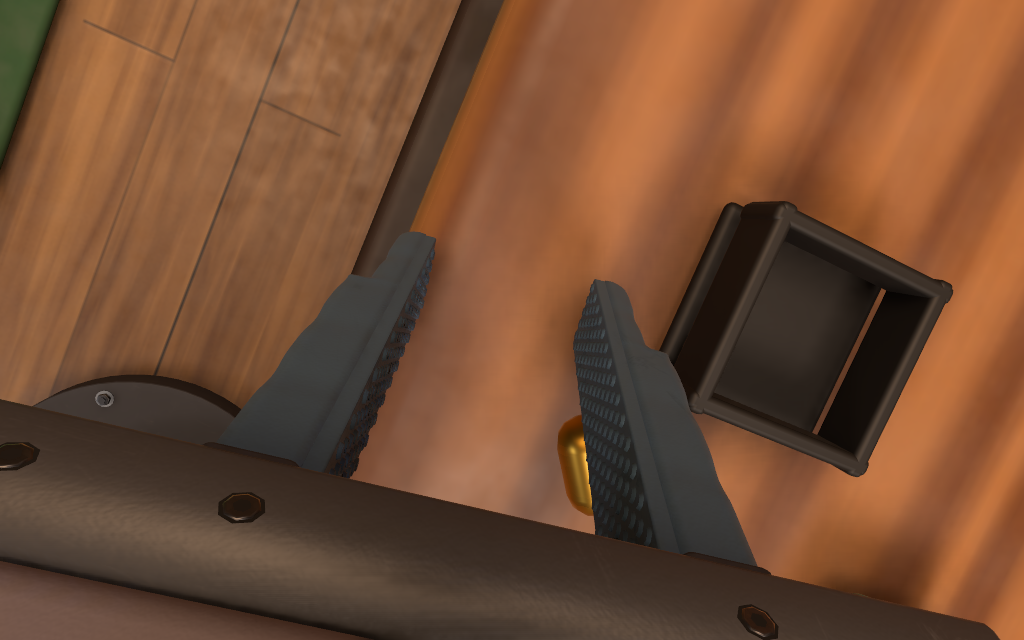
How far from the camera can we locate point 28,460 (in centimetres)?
6.7

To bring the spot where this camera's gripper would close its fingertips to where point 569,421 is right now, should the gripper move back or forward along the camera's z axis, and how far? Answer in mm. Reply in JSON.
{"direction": "back", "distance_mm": 25}

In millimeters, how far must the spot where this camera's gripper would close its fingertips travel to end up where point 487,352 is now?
27

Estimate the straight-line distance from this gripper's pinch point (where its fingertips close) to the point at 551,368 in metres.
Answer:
0.038

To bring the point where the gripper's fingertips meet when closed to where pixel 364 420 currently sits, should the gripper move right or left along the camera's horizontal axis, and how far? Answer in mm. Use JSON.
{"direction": "left", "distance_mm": 28}

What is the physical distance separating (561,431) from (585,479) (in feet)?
0.048

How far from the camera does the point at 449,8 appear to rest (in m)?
1.030

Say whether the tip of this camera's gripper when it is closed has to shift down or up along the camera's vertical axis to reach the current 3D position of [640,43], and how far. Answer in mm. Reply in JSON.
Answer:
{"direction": "up", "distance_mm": 83}

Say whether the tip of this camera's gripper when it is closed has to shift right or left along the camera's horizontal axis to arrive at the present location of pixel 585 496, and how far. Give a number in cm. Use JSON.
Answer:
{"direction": "right", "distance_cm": 2.2}

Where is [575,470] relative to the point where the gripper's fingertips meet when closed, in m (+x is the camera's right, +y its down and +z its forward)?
(0.019, 0.051, -0.029)

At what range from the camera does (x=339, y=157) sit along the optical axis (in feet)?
3.405

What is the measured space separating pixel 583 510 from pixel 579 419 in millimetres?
26

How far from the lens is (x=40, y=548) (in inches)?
2.32

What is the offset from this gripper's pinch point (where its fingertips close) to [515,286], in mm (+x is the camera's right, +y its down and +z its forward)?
(3, -3, 15)

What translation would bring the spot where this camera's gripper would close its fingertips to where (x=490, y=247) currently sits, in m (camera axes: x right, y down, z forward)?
(-0.006, -0.015, 0.011)

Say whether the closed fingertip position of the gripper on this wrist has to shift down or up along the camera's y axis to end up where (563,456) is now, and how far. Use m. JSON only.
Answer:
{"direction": "down", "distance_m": 0.047}

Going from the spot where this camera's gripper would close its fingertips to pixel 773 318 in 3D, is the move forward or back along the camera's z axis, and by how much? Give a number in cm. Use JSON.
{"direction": "forward", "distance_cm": 2.4}

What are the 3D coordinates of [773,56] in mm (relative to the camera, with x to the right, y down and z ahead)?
(91, -92, 226)

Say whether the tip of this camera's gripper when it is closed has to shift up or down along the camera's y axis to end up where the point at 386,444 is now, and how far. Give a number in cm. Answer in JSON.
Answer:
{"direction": "down", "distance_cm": 5.2}
